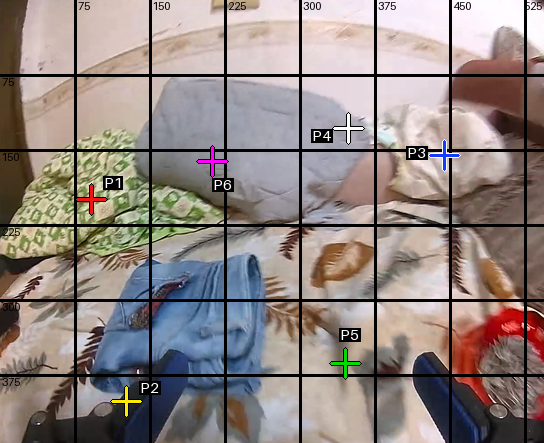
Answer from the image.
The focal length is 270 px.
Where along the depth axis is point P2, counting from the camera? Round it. Approximately 6 cm
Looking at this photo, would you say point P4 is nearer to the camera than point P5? No
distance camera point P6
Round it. Approximately 59 cm
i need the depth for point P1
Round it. Approximately 54 cm
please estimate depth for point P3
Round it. Approximately 61 cm
